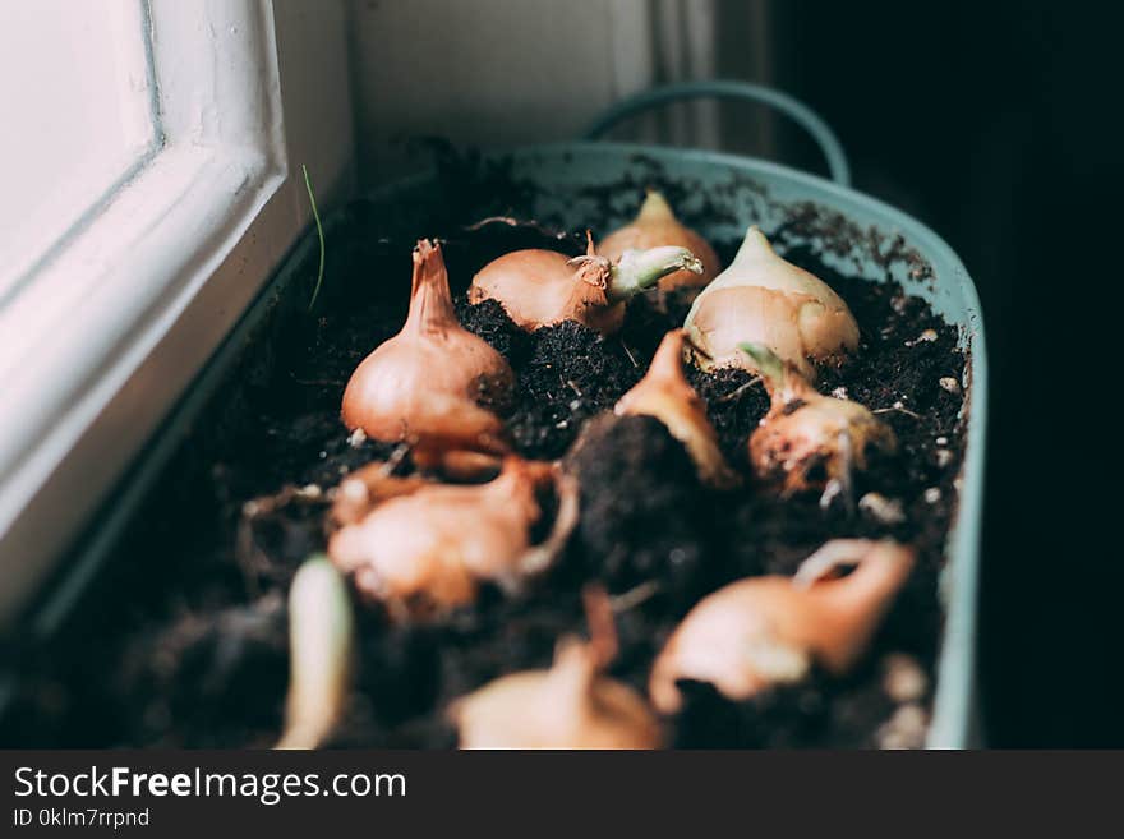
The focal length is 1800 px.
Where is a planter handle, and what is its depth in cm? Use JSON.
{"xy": [731, 92], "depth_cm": 50.7}
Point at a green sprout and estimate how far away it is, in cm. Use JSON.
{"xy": [318, 235], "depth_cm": 44.1}
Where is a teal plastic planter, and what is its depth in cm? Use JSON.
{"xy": [721, 221], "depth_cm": 48.0}
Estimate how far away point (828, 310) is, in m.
0.41
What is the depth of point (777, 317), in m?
0.40
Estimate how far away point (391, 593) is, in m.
0.32
